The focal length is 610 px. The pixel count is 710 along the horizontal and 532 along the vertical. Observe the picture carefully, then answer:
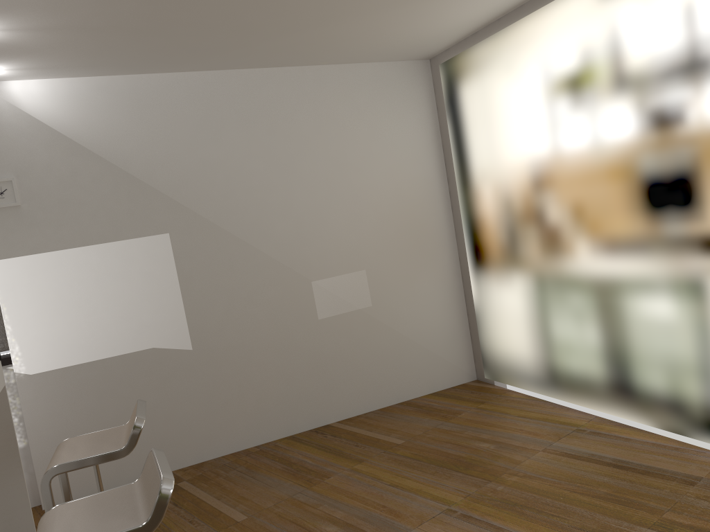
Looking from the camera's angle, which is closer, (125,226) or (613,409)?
(613,409)

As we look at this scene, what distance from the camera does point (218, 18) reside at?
339 centimetres

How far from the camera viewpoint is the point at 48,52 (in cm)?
351

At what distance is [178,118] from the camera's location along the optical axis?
170 inches

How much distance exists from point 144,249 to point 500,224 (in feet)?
8.47

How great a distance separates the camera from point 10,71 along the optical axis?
12.2 feet

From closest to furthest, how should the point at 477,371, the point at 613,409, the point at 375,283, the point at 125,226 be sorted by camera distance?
the point at 613,409 → the point at 125,226 → the point at 375,283 → the point at 477,371

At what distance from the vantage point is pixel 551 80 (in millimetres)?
3891

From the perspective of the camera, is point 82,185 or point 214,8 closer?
point 214,8

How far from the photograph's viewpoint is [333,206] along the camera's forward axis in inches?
188

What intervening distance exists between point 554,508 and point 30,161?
370 centimetres

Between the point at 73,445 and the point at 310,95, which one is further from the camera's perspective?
the point at 310,95

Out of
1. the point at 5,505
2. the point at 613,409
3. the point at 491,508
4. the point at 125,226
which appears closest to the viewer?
the point at 491,508

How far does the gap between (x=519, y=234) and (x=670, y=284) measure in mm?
1248

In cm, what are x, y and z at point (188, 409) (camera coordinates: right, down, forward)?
(-118, 102, 435)

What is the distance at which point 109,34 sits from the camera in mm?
3379

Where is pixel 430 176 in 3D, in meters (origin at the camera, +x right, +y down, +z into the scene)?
(0.63, -0.74, 5.14)

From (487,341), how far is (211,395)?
2.23 meters

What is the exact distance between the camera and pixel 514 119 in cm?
427

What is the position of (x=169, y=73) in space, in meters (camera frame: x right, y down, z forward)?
(-1.29, -1.34, 4.29)

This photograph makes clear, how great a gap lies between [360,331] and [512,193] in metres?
1.57

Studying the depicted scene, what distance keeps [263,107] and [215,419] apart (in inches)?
91.1

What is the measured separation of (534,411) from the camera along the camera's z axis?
4339 millimetres
